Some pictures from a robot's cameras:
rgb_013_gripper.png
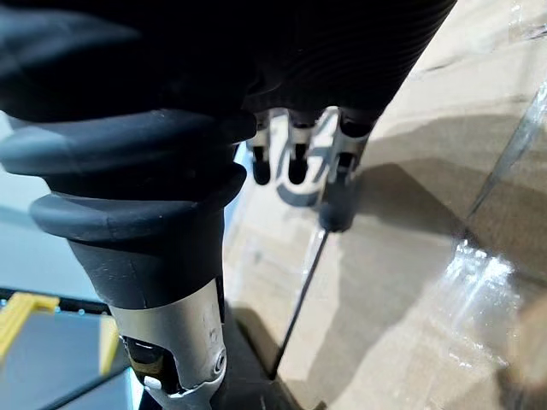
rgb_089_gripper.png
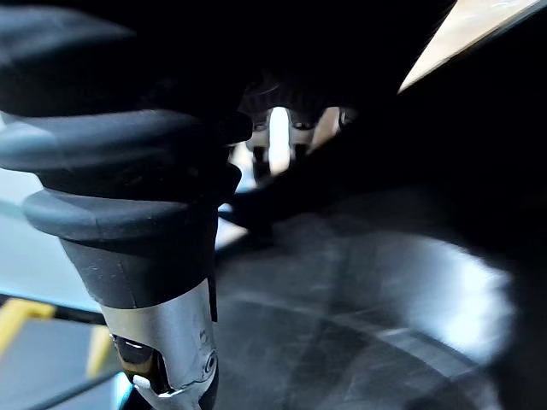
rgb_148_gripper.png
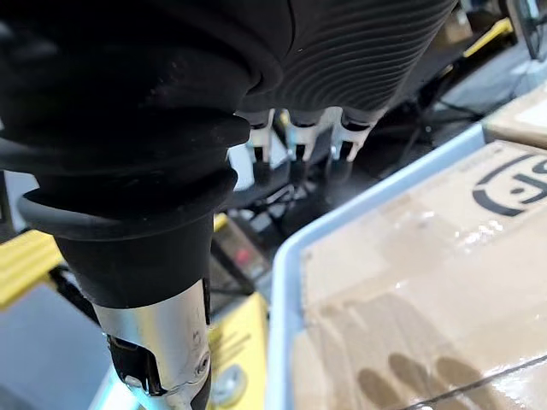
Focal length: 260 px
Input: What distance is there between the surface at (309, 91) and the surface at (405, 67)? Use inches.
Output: 1.1 inches or so.
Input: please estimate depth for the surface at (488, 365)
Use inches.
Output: Roughly 6.3 inches from the viewpoint.
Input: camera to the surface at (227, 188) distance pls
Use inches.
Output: The depth is 2.5 inches.
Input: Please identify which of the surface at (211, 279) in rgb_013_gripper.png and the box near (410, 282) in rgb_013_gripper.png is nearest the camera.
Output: Looks like the surface at (211, 279) in rgb_013_gripper.png.
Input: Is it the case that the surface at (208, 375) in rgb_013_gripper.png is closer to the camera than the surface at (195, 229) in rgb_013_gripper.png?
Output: no
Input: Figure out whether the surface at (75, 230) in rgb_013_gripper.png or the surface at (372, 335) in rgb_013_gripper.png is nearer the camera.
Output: The surface at (75, 230) in rgb_013_gripper.png is closer to the camera.
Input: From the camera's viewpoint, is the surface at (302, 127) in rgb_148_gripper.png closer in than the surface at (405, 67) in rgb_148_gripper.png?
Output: no
